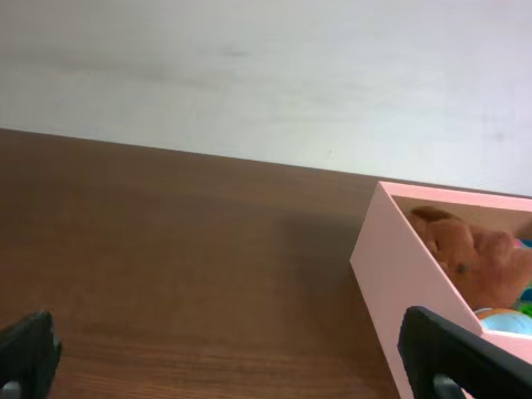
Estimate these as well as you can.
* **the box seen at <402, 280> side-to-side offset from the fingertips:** 137 millimeters to the right
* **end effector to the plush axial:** 174 millimeters
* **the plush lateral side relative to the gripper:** Right
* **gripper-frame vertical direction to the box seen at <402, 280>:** Down
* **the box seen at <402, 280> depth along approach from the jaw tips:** 164 millimeters
